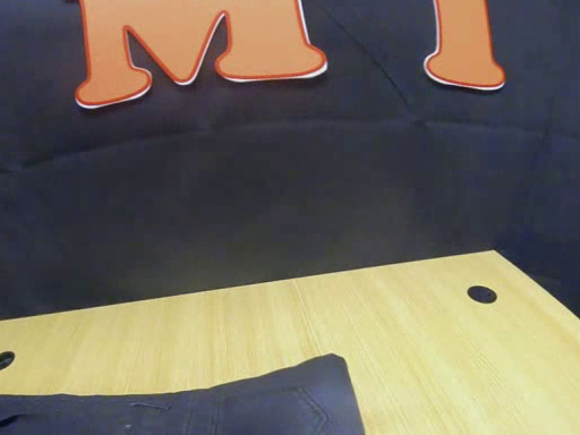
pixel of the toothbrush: not found
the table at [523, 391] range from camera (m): 0.326
